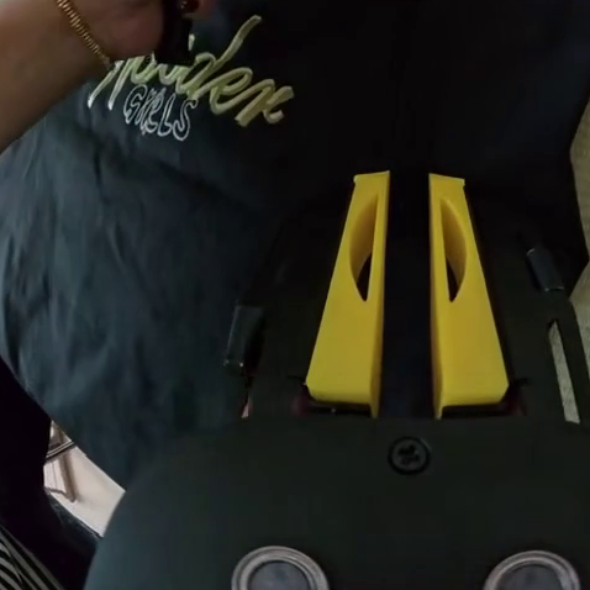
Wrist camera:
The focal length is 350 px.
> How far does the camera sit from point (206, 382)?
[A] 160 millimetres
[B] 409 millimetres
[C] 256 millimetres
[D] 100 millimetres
[C] 256 millimetres
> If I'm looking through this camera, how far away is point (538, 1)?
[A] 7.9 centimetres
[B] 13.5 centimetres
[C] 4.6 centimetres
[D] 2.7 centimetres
[B] 13.5 centimetres
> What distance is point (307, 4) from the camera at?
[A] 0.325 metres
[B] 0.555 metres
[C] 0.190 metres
[C] 0.190 metres
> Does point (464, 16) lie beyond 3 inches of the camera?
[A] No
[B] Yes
[B] Yes
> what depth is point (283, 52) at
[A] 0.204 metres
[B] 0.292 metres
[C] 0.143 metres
[A] 0.204 metres
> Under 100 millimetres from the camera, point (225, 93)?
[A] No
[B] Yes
[A] No
